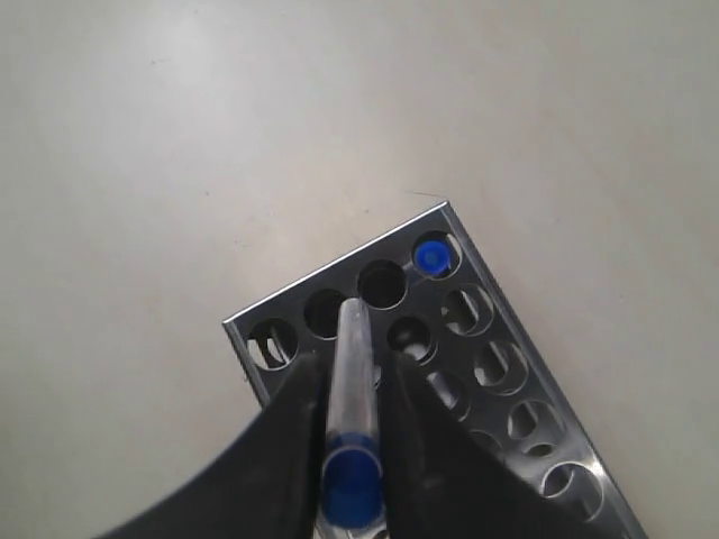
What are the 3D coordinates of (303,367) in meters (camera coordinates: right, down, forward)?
(-0.010, 0.023, 0.106)

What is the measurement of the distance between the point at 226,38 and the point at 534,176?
0.209 m

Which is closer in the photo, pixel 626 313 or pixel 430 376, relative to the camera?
pixel 430 376

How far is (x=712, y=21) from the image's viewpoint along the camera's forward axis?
335 millimetres

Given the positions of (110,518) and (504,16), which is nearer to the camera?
(110,518)

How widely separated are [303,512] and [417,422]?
0.081 feet

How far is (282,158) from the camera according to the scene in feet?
1.097

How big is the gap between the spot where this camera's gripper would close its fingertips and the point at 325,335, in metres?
0.109

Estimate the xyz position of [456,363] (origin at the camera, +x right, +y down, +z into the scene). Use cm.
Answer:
(3.9, 4.7, 22.2)

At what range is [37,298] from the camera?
1.075 ft

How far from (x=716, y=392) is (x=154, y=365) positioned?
305 millimetres

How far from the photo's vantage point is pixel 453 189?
32.4cm

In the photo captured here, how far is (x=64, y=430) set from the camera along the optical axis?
312 mm

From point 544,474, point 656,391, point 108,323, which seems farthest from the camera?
point 108,323

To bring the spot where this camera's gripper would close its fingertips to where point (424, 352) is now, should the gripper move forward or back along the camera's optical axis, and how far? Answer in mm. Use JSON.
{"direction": "forward", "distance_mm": 107}

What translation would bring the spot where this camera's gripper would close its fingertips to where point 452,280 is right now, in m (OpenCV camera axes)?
(0.039, -0.018, 0.107)

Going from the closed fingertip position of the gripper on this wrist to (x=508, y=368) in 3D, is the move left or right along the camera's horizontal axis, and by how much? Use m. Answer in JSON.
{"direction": "right", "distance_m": 0.061}

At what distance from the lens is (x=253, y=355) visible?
0.233 metres

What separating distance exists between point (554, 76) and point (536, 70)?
0.037 feet

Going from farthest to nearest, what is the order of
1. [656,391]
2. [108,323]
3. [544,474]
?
[108,323] > [656,391] > [544,474]

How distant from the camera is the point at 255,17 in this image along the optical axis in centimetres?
35.4

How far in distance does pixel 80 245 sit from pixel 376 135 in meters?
0.189

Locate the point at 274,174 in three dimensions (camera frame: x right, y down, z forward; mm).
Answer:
(-50, -43, 333)

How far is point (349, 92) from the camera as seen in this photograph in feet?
1.115

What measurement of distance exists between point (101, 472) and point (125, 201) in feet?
0.504

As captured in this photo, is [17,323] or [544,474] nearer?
[544,474]

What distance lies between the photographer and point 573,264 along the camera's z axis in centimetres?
31.2
